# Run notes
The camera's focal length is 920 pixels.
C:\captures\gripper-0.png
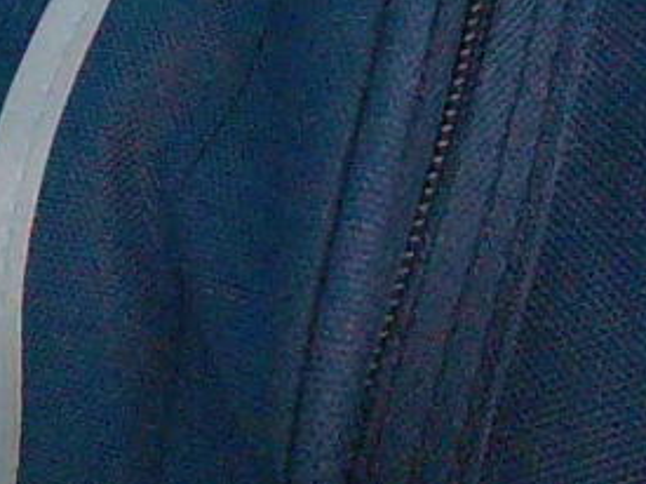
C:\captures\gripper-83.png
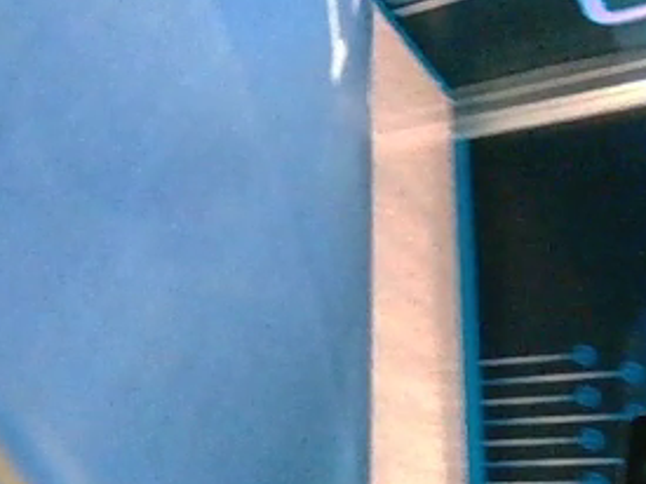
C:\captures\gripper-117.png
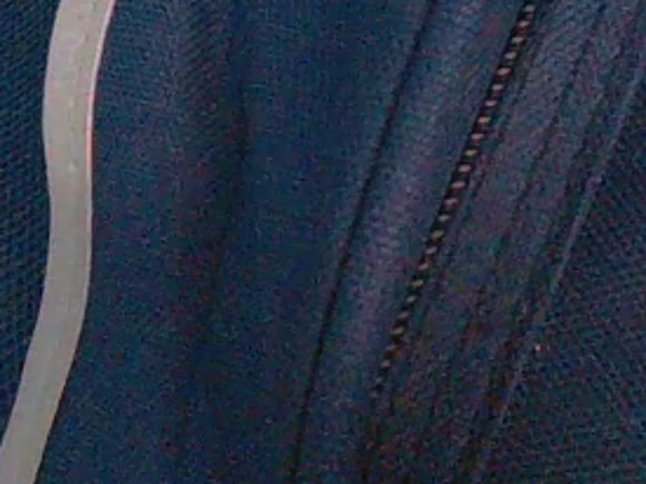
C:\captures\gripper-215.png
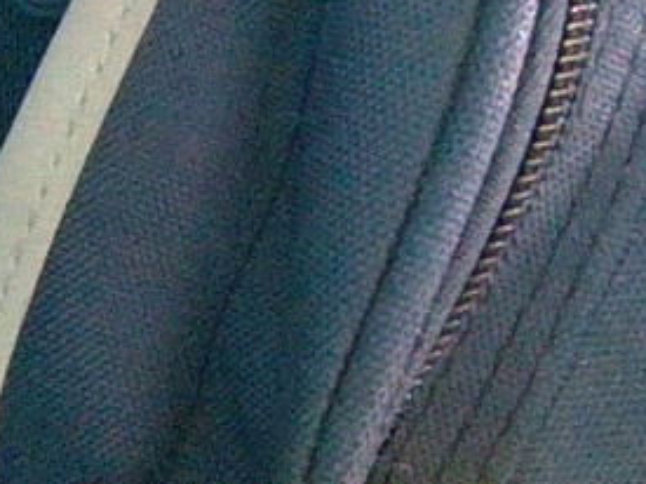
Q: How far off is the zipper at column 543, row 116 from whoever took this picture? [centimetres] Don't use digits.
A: nine centimetres
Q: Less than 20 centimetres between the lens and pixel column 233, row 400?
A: yes
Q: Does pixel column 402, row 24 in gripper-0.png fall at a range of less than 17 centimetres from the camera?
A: yes
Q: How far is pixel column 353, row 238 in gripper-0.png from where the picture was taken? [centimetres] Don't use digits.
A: nine centimetres
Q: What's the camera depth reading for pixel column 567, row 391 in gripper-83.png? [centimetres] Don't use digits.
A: eighty-two centimetres
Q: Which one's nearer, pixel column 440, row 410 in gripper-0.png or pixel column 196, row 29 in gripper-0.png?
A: pixel column 440, row 410 in gripper-0.png
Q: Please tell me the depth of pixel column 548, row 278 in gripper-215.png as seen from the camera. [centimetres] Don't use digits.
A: ten centimetres
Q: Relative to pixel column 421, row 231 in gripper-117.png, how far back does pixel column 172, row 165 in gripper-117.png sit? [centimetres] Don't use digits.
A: three centimetres
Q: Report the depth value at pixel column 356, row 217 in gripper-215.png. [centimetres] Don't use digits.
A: nine centimetres
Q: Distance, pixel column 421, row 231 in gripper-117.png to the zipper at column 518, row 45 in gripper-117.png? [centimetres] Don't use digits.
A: two centimetres
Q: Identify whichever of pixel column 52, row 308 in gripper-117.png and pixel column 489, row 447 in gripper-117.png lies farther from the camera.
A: pixel column 52, row 308 in gripper-117.png
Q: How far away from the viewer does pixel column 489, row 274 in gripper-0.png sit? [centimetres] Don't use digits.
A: nine centimetres
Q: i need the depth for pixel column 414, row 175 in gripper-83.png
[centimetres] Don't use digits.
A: seventy-six centimetres
